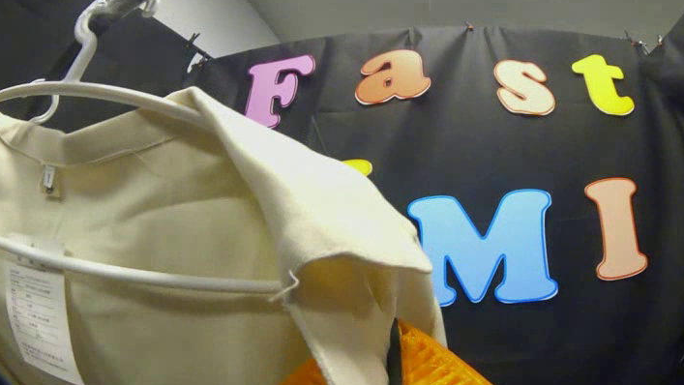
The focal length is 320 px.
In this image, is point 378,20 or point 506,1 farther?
point 378,20

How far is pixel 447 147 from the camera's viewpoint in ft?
2.367

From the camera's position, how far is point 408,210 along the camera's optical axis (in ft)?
2.259

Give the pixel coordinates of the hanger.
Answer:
(84,90)

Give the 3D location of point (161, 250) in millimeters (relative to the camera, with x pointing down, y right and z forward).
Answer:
(33, -93, 136)

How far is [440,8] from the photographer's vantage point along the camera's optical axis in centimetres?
196.3

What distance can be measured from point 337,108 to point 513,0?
2088 millimetres

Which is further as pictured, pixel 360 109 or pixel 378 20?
pixel 378 20

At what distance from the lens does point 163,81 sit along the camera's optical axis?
1.031m

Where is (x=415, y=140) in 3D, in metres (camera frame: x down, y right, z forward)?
(-0.149, 0.184, 0.757)

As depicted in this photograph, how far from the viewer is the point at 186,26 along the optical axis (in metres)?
1.636

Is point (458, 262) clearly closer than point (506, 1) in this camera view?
Yes

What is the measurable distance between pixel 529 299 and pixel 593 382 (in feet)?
1.098

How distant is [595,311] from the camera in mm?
459

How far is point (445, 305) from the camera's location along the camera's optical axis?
0.578 metres

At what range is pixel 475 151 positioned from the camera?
27.26 inches

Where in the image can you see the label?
(43, 321)

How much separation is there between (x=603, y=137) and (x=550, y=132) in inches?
6.38

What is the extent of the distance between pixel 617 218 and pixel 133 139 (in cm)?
83.7
